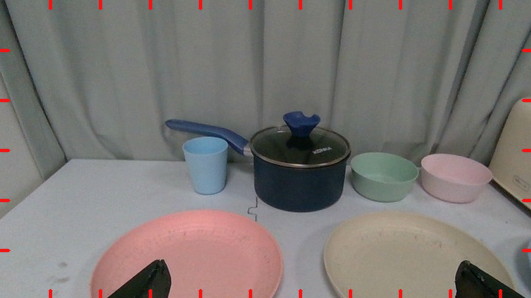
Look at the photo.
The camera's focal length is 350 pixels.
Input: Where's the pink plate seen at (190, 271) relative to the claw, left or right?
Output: left
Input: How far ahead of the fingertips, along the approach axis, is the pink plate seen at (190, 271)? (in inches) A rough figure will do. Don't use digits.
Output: ten inches
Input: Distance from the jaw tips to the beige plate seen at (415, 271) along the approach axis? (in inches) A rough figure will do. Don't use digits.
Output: ten inches
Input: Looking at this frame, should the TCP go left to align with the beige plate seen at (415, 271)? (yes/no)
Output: no
